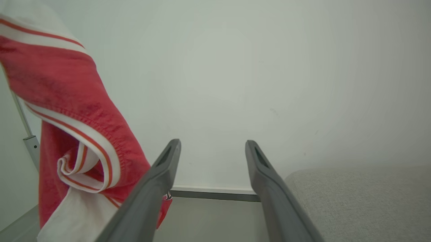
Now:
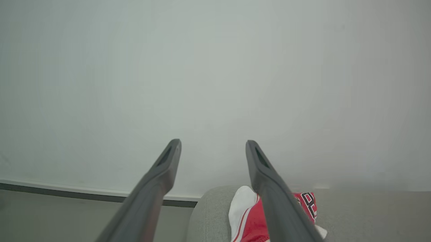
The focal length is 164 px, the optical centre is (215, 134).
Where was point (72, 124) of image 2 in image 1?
[141, 125]
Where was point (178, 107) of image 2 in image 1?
[238, 93]
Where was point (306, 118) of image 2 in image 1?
[390, 84]
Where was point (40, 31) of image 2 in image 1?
[109, 42]
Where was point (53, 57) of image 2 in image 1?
[121, 65]
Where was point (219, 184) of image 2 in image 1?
[286, 174]
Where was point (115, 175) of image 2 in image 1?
[180, 171]
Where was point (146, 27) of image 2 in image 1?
[202, 17]
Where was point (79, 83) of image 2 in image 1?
[145, 85]
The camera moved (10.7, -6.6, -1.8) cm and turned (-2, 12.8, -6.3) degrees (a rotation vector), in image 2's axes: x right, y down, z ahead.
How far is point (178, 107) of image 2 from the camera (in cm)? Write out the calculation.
In image 1: (238, 93)
Lens distortion: small
Corrected for the turn = (238, 93) rotated by (2, -12.8, 6.3) degrees = (206, 88)
Disparity in x = 206 - 178 = 28 px
Pixels from centre = 206 - 215 = -9 px
Depth = (focal length * move right - pixels from centre * move ahead) / disparity = (164 * 10.7 - (-9) * (-1.8)) / 28 = (1754.8 - 16.2) / 28 = 1738.6 / 28 = 62.1 cm
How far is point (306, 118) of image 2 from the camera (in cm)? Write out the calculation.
In image 1: (390, 84)
Lens distortion: too large to triangulate
Depth: about 63.9 cm
